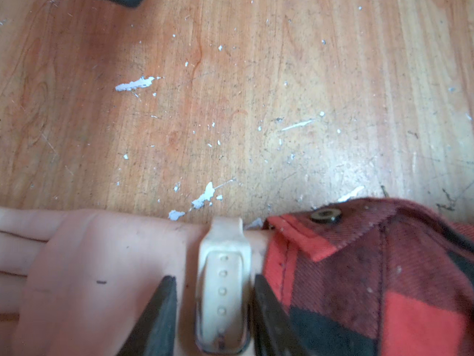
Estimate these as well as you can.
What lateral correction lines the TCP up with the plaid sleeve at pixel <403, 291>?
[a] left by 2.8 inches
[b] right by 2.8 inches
b
